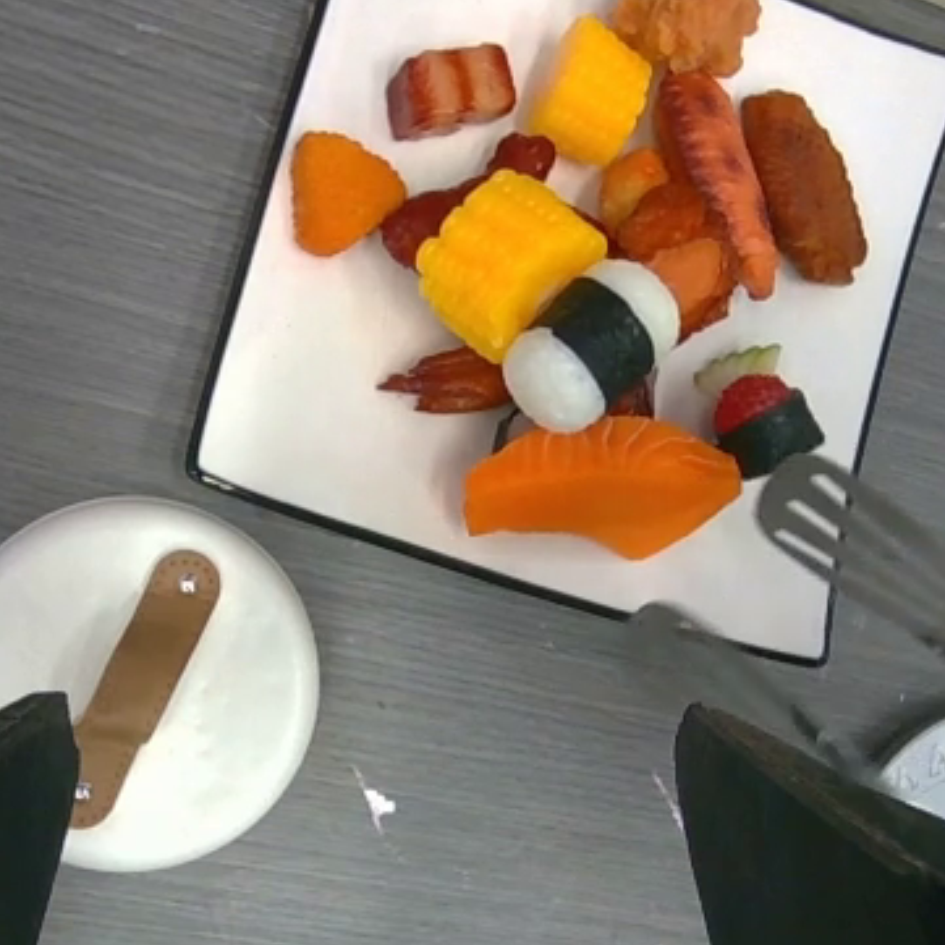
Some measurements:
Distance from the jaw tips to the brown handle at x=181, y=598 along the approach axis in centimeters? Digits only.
9.9

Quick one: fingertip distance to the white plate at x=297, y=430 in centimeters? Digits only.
16.8

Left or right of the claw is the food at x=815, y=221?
right

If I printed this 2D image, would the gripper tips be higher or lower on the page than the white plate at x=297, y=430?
lower

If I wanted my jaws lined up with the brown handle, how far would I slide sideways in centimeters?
left 5.5

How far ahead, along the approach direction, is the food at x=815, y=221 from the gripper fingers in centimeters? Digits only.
22.3

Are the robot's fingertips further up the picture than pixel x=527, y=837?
yes

